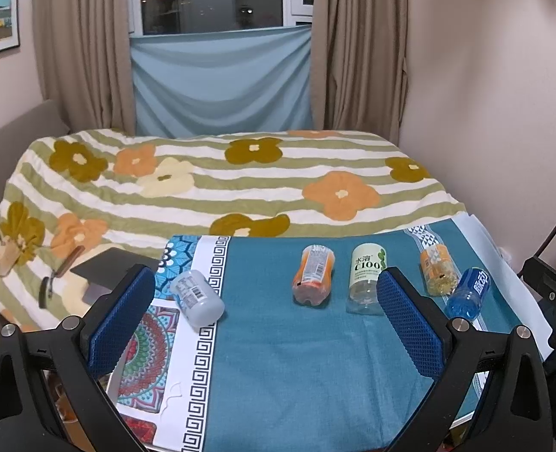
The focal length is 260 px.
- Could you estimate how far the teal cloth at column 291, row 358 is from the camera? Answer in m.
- Roughly 0.342 m
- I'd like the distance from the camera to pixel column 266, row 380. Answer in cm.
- Roughly 31.6 cm
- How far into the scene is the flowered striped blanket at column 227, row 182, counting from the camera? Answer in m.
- Roughly 0.987 m
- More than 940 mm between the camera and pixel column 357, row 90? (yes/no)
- Yes
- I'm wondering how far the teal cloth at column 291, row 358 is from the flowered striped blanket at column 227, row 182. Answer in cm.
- Roughly 76.6 cm
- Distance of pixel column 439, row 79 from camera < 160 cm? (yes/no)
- Yes
